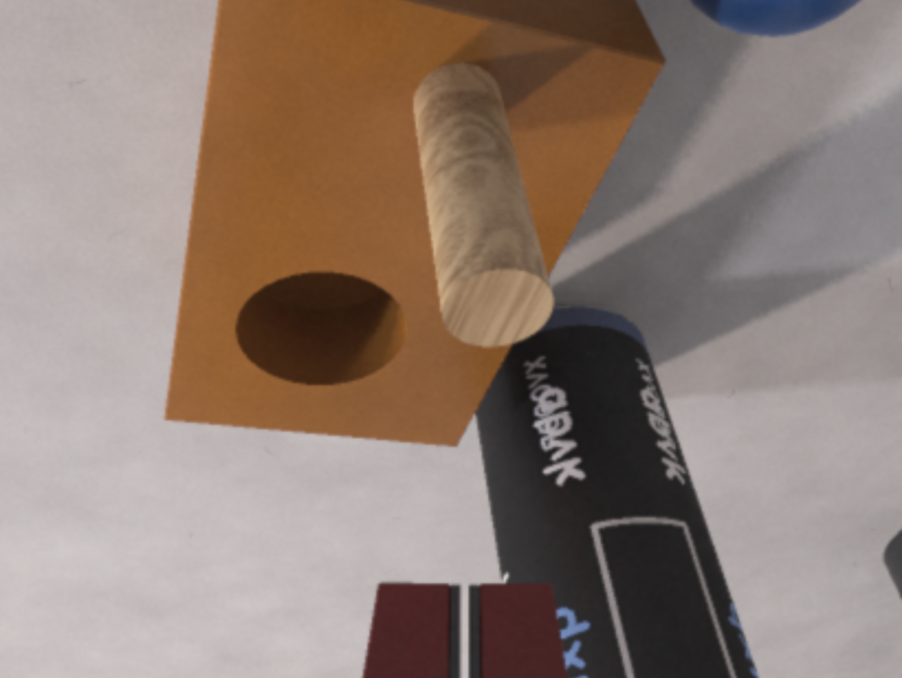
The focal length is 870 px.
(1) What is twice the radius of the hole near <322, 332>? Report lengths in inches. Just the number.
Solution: 1.4
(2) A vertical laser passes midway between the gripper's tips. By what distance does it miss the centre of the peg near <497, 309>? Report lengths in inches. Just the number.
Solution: 1.4
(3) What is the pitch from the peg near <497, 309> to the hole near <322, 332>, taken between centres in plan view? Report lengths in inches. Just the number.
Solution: 2.4
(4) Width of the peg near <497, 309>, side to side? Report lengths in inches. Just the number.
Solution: 0.6
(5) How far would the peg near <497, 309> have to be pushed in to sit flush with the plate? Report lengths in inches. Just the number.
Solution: 1.9
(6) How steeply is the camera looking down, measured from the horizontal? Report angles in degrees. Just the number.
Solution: 41
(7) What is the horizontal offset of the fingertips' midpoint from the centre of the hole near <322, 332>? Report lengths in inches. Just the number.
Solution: 1.1
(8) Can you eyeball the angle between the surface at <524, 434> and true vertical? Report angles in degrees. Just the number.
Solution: 0
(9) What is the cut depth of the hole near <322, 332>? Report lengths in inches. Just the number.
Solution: 0.9
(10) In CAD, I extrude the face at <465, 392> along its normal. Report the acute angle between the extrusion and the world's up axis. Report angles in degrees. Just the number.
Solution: 0
